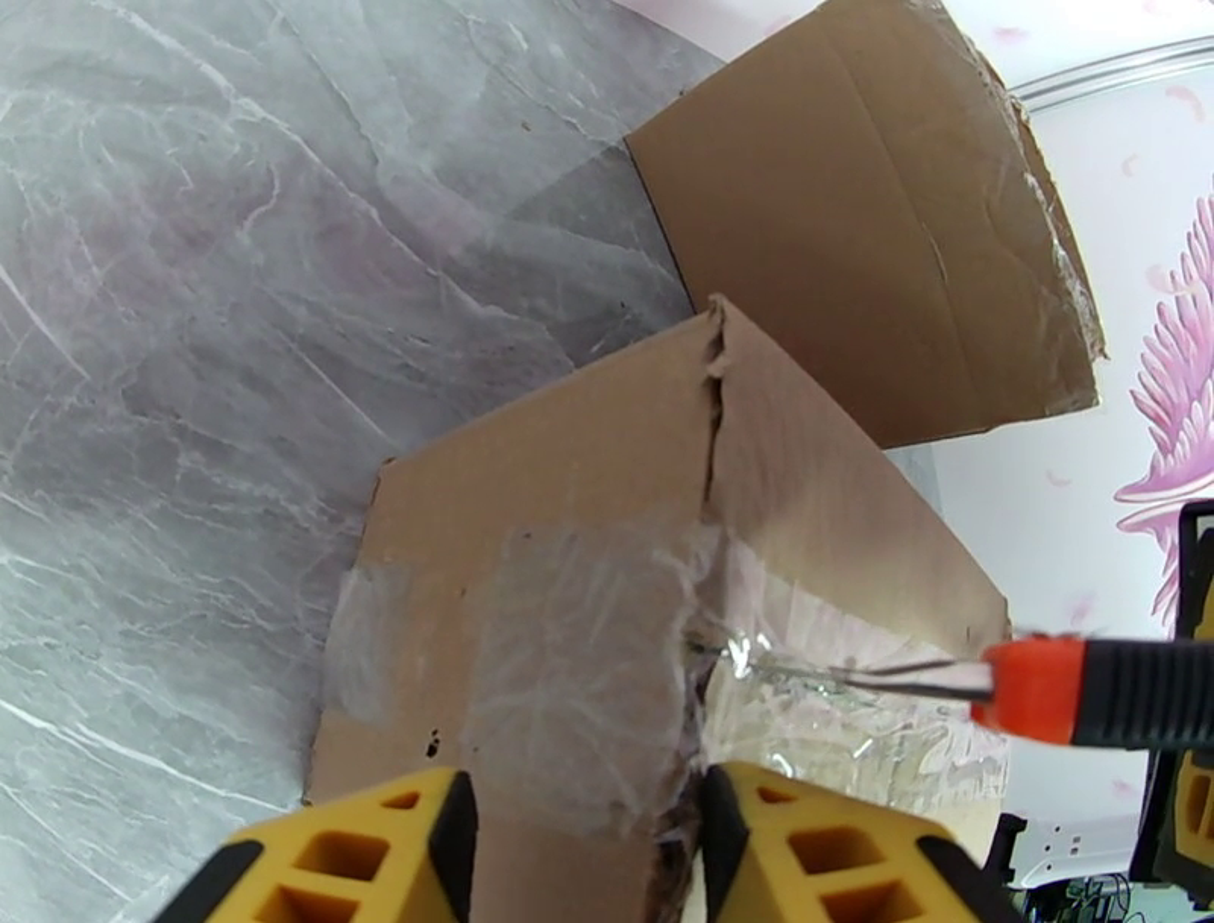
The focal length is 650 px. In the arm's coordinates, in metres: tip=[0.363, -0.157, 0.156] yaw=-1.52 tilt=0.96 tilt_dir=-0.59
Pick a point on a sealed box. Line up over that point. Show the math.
Sealed box: at (547, 518)
Going straight down, the gripper lands at: (430, 733)
Error right in the picture ≈ 0.015 m
Error up in the picture ≈ 0.049 m
Picture right, in the arm's axes = (cos(yaw), sin(yaw)) = (cos(-1.52), sin(-1.52)) = (0.051, -0.999)
Picture up, in the arm's axes = (-sin(yaw), cos(yaw)) = (0.999, 0.051)
Move = error right × picture right + error up × picture up = 0.015 × (0.051, -0.999) + 0.049 × (0.999, 0.051) = (0.050, -0.012) m
New position = tip + move = (0.363, -0.157) + (0.050, -0.012) = (0.413, -0.169) m
Length of the move = √(0.050² + (-0.012)²) = 0.051 m
Lined up before moving (within 0.02 m)? 0.051 ≥ 0.02, so no
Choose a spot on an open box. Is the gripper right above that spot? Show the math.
Open box: at (865, 199)
Going straight down, the gripper lands at: (430, 733)
Error right in the picture ≈ 0.189 m
Error up in the picture ≈ 0.222 m
Picture right, in the arm's axes = (cos(yaw), sin(yaw)) = (cos(-1.52), sin(-1.52)) = (0.051, -0.999)
Picture up, in the arm's axes = (-sin(yaw), cos(yaw)) = (0.999, 0.051)
Move = error right × picture right + error up × picture up = 0.189 × (0.051, -0.999) + 0.222 × (0.999, 0.051) = (0.231, -0.177) m
New position = tip + move = (0.363, -0.157) + (0.231, -0.177) = (0.594, -0.334) m
Length of the move = √(0.231² + (-0.177)²) = 0.291 m
Lined up (within 0.02 m)? 0.291 ≥ 0.02, so no
